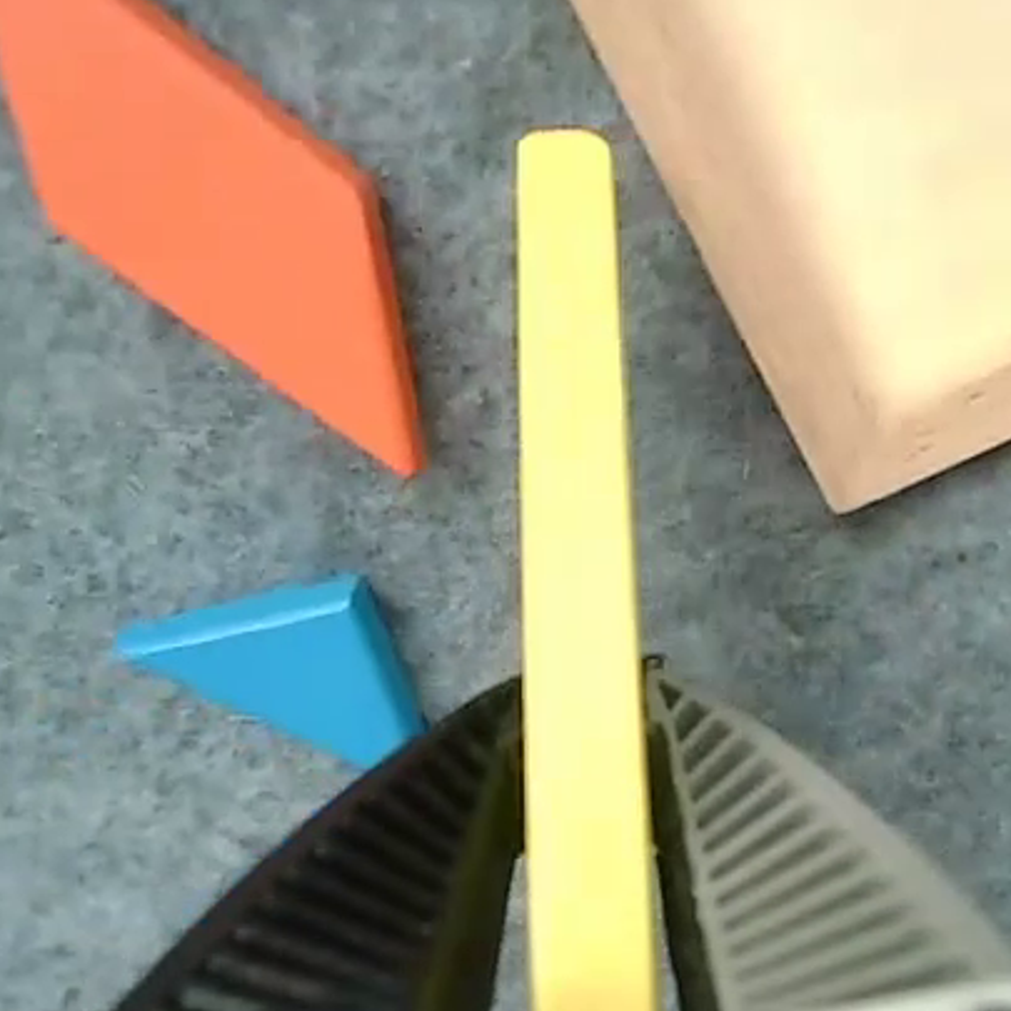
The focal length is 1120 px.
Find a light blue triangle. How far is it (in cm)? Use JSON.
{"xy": [285, 660], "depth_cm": 14.9}
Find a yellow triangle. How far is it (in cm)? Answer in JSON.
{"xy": [567, 440], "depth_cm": 10.3}
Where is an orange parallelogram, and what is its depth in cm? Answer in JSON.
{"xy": [200, 190], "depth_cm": 12.0}
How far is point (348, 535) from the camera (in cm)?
15.1
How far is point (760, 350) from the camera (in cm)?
13.0
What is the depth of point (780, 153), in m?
0.13
